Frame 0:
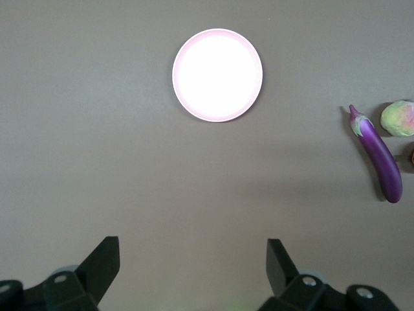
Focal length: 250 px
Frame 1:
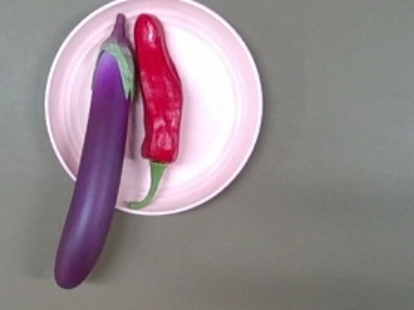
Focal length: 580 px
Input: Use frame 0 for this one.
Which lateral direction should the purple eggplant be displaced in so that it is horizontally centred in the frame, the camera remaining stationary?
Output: left
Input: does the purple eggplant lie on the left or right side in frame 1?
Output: left
